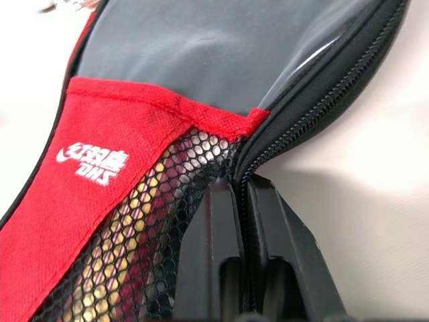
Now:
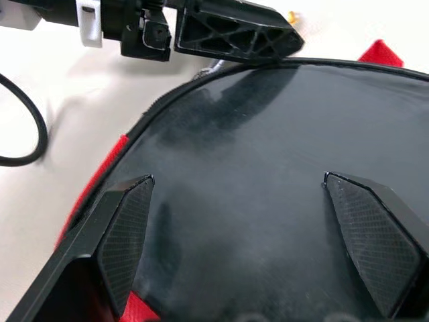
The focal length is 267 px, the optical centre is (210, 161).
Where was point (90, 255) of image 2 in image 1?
on the gripper
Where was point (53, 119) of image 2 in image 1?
out of view
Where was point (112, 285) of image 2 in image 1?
on the gripper
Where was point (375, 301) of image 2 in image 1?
on the gripper
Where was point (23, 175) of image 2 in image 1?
out of view
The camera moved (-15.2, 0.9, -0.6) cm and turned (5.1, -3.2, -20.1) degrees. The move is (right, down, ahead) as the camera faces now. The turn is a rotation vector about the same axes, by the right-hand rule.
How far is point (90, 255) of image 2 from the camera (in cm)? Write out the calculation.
In image 1: it moves with the camera, so can't triangulate
Estimated depth ≈ 5.7 cm
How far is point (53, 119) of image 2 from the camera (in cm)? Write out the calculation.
In image 1: out of view, so can't triangulate
Estimated depth ≈ 18.5 cm
